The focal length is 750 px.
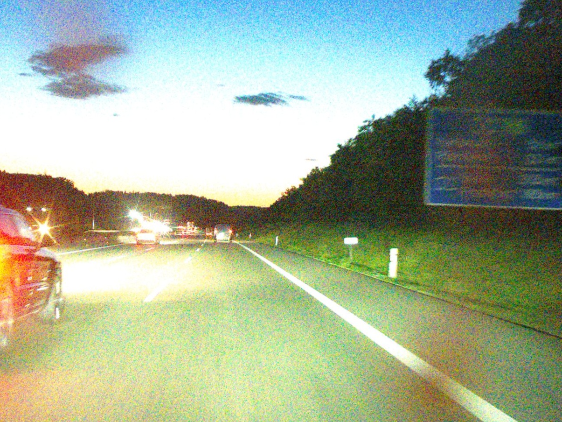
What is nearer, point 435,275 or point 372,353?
point 372,353

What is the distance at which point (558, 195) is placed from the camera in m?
24.7

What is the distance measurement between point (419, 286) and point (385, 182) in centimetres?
2509

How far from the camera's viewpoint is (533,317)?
1441 cm

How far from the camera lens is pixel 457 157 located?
24.7 metres

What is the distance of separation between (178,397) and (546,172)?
20.4m

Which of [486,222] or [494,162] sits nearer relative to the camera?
[494,162]

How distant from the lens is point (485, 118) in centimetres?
2470

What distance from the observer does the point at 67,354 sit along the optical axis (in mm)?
8929

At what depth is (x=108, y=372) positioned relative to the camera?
7813 mm

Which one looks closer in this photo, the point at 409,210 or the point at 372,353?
the point at 372,353

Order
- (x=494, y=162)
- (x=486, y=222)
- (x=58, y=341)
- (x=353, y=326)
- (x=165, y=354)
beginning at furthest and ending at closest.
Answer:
(x=486, y=222), (x=494, y=162), (x=353, y=326), (x=58, y=341), (x=165, y=354)

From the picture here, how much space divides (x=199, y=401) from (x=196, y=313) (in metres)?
6.88

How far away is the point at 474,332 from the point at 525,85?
17.7 metres

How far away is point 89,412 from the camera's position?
242 inches

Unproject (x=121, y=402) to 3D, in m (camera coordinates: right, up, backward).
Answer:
(-1.41, -1.61, -6.57)

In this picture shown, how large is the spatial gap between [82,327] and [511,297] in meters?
11.4

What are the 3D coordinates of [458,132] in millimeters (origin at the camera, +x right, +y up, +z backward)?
(5724, 2400, -24701)

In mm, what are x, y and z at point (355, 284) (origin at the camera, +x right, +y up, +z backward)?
(2114, -2025, -21677)

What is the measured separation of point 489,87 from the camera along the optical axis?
2979 cm

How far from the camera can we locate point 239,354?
9276mm

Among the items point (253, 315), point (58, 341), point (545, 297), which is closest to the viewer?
point (58, 341)

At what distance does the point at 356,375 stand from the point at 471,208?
23675 millimetres
